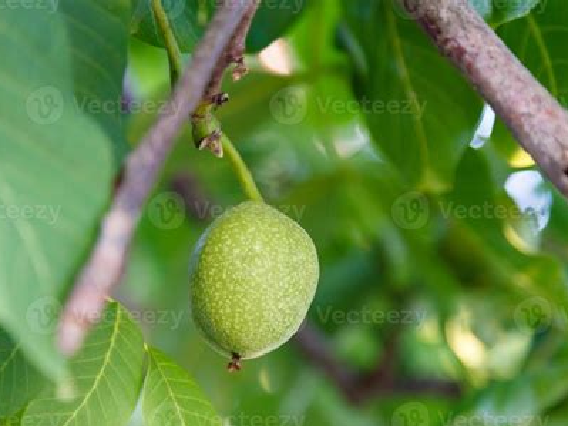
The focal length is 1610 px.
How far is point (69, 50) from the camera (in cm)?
44.8
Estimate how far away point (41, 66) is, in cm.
43.4
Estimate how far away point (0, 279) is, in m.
0.392
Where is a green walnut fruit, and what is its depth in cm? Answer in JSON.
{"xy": [252, 281], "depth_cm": 48.6}
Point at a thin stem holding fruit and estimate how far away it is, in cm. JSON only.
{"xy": [241, 170], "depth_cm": 50.9}
